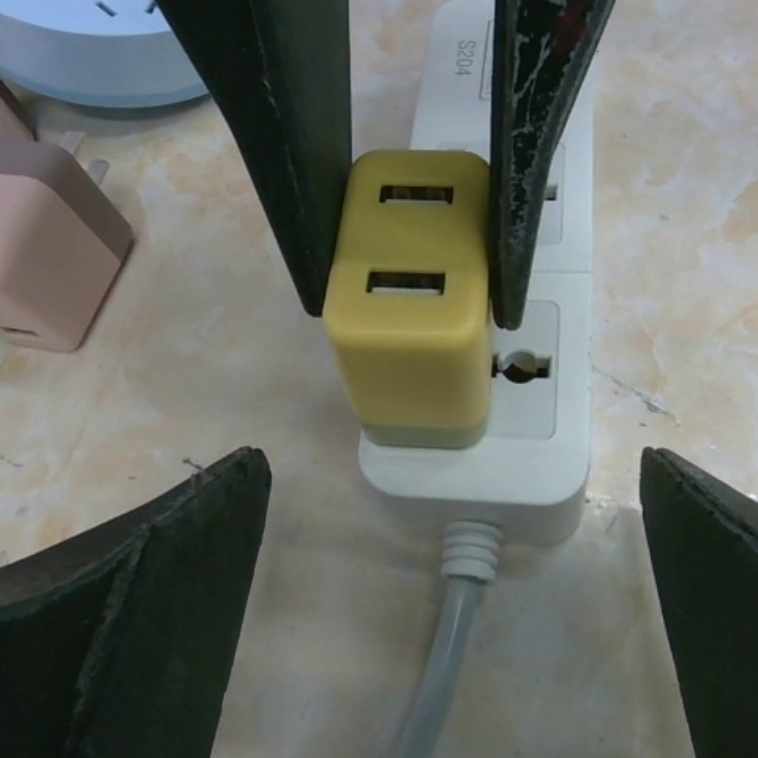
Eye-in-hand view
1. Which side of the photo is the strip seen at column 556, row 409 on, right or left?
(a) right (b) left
(a) right
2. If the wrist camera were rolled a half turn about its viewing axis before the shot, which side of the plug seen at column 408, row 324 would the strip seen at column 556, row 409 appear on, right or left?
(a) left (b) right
(a) left
